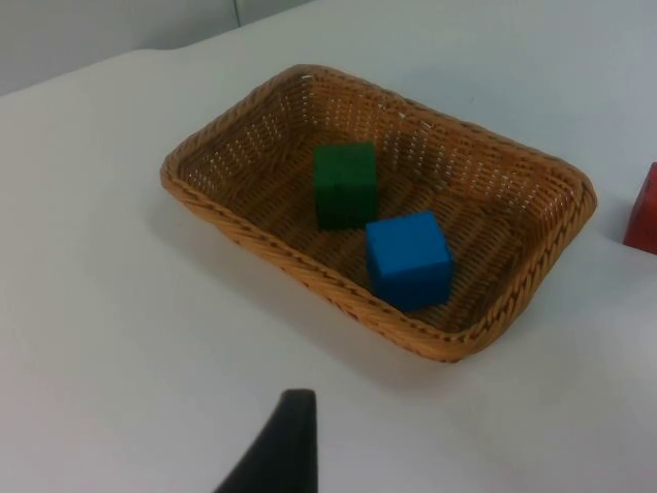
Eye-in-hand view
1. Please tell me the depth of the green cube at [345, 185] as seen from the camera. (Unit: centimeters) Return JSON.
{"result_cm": 48.2}
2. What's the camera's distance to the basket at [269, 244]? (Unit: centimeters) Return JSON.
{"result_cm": 44.5}
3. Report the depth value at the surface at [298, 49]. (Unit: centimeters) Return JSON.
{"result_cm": 71.9}
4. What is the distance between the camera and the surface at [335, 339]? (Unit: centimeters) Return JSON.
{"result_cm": 46.4}
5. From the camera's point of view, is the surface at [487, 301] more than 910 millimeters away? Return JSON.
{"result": false}
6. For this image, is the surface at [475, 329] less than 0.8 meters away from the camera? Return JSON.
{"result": true}
